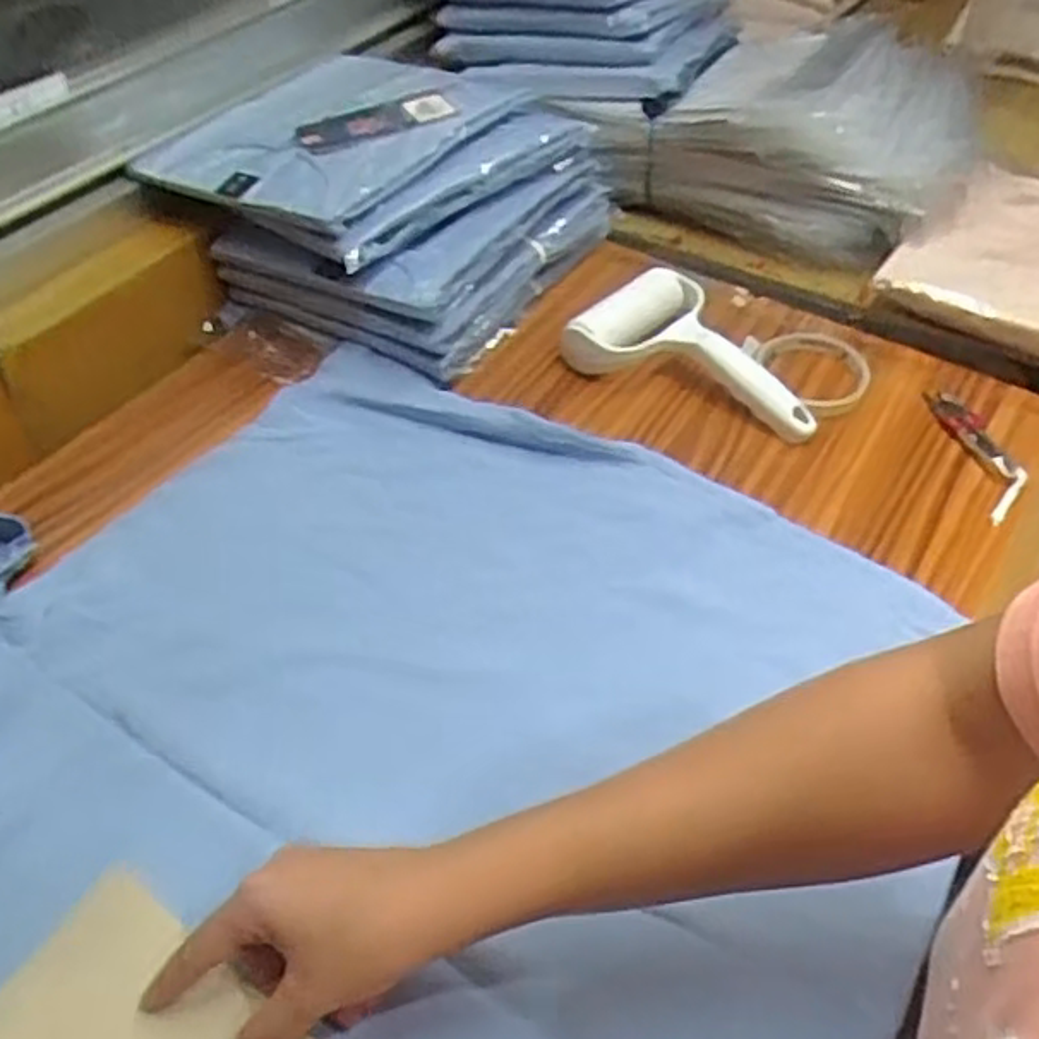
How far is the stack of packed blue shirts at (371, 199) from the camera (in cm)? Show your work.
Edges: (162, 145), (558, 278)
Actual span ~ 32.9 cm
Span in pixels = sqrt((558 - 162)**2 + (278 - 145)**2) = 418 px
Focal length ~ 1000 px
Depth = focal length * actual span / span in pixels = 1000 * 32.9 / 418 = 78.7 cm
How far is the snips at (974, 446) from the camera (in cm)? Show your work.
Edges: (928, 392), (1001, 524)
Actual span ~ 10.6 cm
Span in pixels = sqrt((1001 - 928)**2 + (524 - 392)**2) = 151 px
Depth = focal length * actual span / span in pixels = 1000 * 10.6 / 151 = 70.2 cm
